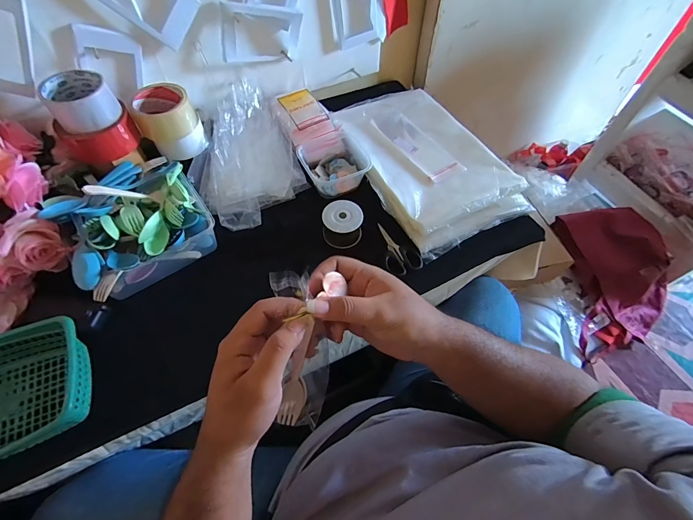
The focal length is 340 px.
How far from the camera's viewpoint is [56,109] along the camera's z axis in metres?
0.495

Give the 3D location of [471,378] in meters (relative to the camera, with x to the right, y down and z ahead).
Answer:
(0.125, 0.118, 0.340)

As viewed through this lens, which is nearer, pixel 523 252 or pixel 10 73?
pixel 10 73

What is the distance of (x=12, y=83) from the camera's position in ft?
1.731

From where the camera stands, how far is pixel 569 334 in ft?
3.353

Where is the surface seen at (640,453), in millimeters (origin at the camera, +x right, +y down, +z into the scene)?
(221, 145, 256)

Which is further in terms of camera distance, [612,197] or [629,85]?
[629,85]

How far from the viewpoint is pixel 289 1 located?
2.028 ft

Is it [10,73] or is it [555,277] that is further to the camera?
[555,277]

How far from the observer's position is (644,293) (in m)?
1.086

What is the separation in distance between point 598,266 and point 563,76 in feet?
2.665

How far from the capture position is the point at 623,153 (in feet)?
3.848

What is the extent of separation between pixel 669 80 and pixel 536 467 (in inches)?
48.15

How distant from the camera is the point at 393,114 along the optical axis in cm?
72.8

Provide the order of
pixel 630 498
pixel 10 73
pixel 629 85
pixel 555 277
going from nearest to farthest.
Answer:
1. pixel 630 498
2. pixel 10 73
3. pixel 555 277
4. pixel 629 85

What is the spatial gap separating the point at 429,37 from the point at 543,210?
696 mm

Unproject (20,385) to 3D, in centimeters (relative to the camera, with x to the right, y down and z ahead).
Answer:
(-44.9, 17.3, 47.0)

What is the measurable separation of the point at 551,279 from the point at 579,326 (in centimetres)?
15.9

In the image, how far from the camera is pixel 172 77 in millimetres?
640

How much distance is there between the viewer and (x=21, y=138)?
0.527 meters

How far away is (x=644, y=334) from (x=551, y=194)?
1.774 ft

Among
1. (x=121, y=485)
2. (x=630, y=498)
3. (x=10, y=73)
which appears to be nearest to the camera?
(x=630, y=498)

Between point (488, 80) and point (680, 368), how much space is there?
127.6 cm
